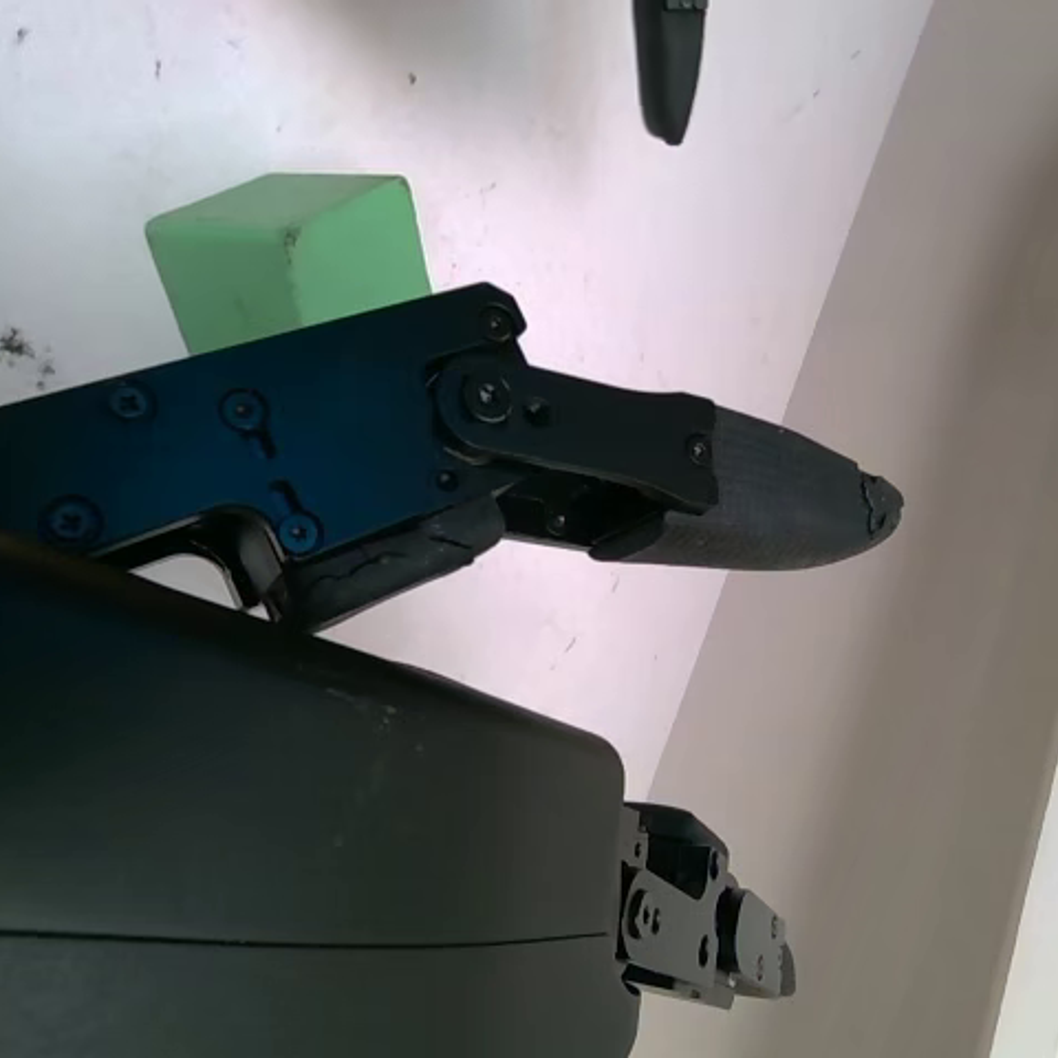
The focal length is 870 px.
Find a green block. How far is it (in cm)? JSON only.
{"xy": [278, 254], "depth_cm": 19.5}
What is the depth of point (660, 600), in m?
0.599
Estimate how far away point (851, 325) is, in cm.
83.4
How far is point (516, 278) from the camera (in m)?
0.364
